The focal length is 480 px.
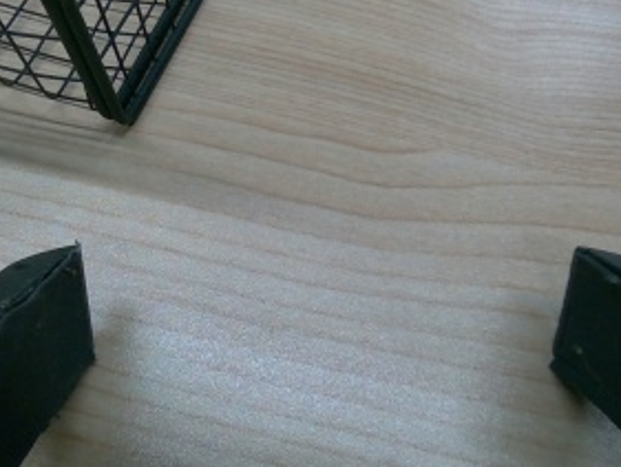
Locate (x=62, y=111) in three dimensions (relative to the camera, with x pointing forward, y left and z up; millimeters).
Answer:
(120, 64, 31)

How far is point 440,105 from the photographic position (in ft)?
0.41

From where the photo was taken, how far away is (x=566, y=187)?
0.12 metres

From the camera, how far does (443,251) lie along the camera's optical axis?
4.22 inches

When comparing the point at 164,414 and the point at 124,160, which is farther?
the point at 124,160

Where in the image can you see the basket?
(111, 67)

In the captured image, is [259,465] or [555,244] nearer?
[259,465]

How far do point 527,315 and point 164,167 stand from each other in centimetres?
8.7

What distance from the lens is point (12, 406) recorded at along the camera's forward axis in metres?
0.06

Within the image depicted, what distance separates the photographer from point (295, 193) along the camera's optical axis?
4.41 inches

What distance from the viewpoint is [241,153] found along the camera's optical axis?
11.6 centimetres

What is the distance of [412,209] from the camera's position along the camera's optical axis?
112 mm

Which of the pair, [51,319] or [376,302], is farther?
[376,302]

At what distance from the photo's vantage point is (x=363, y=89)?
0.13 metres

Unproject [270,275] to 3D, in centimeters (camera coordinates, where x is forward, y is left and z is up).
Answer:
(10.3, 0.9, -0.9)

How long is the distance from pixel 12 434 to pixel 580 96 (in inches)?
5.66

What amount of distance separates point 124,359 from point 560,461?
8.4 cm

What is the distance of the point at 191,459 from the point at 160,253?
0.04 metres
